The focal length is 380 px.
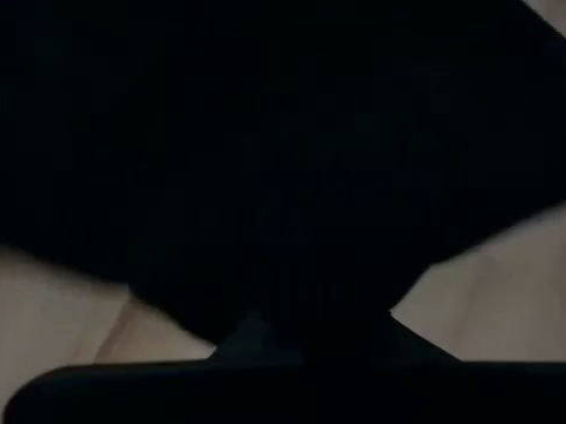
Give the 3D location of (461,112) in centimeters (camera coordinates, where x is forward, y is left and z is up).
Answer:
(23.0, -10.8, 6.0)

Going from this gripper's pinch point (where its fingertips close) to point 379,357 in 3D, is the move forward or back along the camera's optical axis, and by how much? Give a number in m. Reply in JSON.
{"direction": "back", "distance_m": 0.051}

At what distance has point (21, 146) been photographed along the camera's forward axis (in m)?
0.21

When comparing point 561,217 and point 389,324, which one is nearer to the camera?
point 389,324

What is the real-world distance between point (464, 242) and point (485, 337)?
0.218 ft

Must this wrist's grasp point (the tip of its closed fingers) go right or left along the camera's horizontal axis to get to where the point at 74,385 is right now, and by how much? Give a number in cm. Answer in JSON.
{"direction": "left", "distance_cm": 2.9}

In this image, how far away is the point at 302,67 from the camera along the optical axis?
0.22 metres

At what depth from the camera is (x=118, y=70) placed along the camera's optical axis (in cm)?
21.3

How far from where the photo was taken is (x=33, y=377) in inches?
8.33

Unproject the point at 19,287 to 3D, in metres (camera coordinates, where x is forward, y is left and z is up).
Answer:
(0.210, 0.146, -0.042)

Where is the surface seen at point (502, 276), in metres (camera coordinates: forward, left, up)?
(0.250, -0.145, -0.042)

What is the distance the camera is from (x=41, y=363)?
0.21 meters

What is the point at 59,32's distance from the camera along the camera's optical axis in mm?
208

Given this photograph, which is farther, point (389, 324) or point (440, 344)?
point (440, 344)

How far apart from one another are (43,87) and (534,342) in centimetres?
34.3

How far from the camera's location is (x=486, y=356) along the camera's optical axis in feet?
0.82

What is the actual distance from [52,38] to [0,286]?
0.458 ft

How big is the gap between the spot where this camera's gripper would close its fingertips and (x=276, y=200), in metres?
0.12

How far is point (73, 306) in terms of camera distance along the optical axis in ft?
0.70

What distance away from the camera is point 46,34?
0.21 m

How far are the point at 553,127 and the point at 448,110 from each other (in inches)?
2.64

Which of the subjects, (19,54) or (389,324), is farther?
(19,54)

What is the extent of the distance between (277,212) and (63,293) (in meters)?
0.13

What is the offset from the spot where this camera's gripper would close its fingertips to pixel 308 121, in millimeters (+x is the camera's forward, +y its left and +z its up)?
(114, -5, 73)

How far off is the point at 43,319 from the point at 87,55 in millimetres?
149
